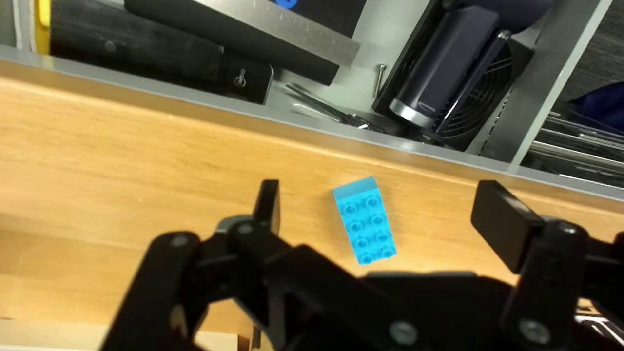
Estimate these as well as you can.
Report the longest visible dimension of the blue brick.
0.068 metres
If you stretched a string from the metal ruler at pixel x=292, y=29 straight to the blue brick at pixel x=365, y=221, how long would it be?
0.192 metres
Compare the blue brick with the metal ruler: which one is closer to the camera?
The blue brick
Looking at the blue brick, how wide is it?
0.033 metres
